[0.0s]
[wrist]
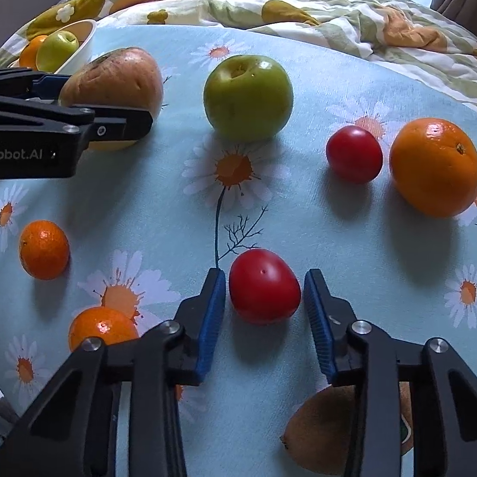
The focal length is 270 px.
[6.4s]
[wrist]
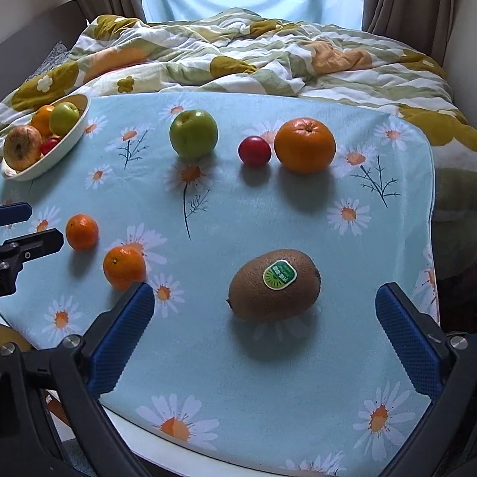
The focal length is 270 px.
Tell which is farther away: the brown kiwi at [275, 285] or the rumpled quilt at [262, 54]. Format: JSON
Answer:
{"answer": "rumpled quilt"}
